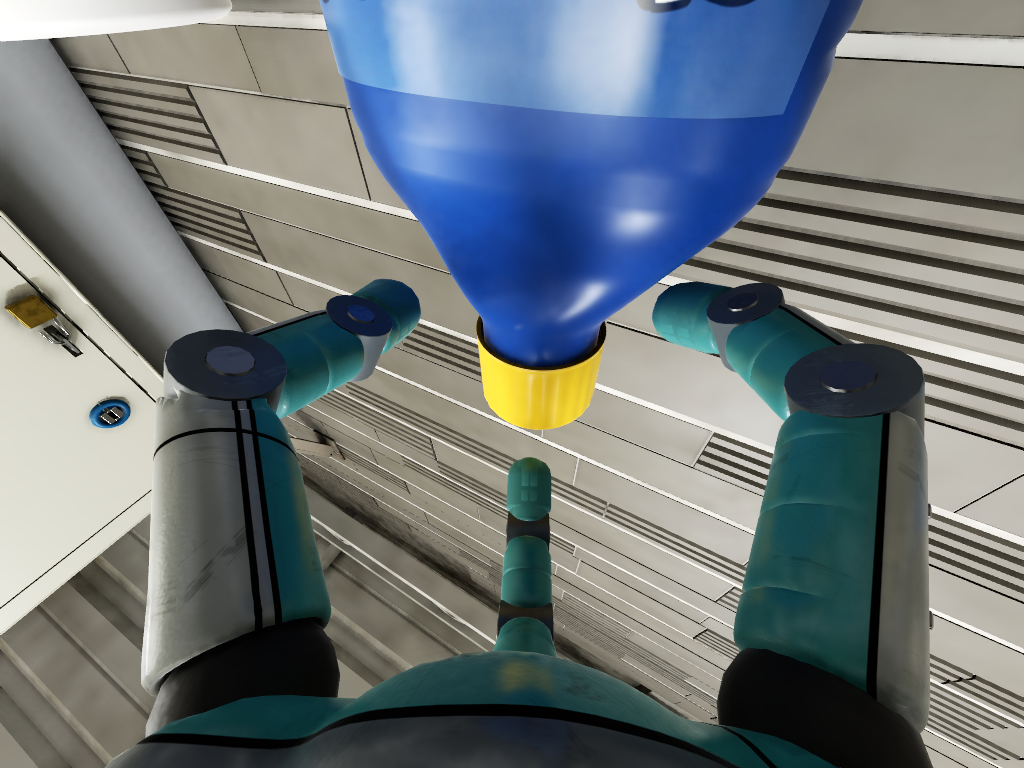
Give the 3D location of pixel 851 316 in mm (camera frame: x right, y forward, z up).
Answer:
(160, 185, 32)

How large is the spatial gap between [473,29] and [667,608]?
0.600 meters

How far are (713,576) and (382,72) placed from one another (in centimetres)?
47.5

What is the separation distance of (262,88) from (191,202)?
22.9cm

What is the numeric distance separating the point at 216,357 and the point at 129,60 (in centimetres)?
45.1

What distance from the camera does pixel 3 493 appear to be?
1.292 feet

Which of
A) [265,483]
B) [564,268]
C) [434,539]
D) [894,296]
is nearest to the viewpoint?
[265,483]

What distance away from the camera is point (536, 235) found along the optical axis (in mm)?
91

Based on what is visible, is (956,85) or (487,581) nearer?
(956,85)

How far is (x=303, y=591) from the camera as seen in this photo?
5.1 cm

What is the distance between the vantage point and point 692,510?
1.135 feet

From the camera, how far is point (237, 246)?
437 millimetres

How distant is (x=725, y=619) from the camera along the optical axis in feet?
1.473

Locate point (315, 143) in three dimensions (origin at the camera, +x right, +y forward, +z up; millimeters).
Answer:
(-141, 281, 173)

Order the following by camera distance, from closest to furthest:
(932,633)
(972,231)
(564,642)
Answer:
1. (972,231)
2. (932,633)
3. (564,642)

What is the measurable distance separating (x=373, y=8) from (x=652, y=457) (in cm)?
31.9

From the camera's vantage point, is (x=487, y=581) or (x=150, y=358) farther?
(x=487, y=581)

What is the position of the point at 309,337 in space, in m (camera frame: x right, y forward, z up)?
(-0.043, 0.083, 0.010)

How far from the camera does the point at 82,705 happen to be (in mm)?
1010

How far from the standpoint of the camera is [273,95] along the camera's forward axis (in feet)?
0.898

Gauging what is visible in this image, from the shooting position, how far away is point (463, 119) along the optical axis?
78mm

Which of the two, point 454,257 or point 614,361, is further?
point 614,361

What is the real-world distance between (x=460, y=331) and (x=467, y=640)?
116.7 centimetres
